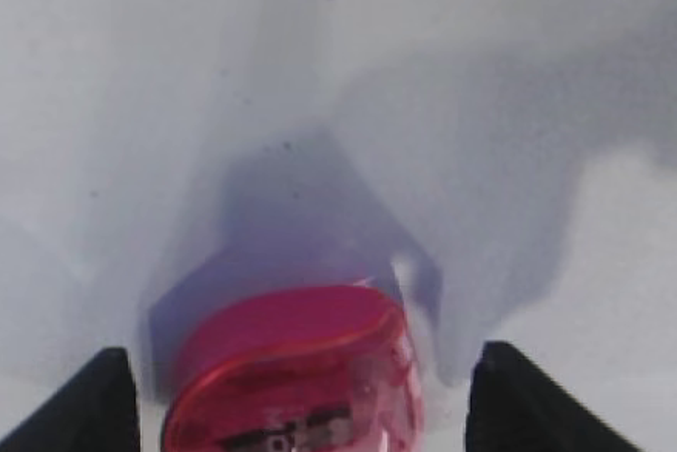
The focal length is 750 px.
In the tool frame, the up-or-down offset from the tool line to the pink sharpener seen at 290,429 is 0.2 inches down.
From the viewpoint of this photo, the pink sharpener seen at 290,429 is 4.5 inches away.
